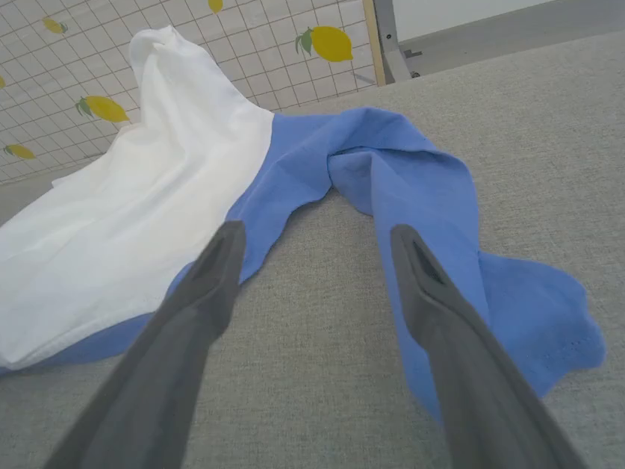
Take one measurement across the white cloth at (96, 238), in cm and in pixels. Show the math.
Physical span ≈ 27.5 cm
Opposite edges: (1, 366), (220, 73)
Apparent span = sqrt((220 - 1)^2 + (366 - 73)^2) = 366 px
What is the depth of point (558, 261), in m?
0.193
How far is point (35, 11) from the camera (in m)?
0.769
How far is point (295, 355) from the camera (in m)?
0.196
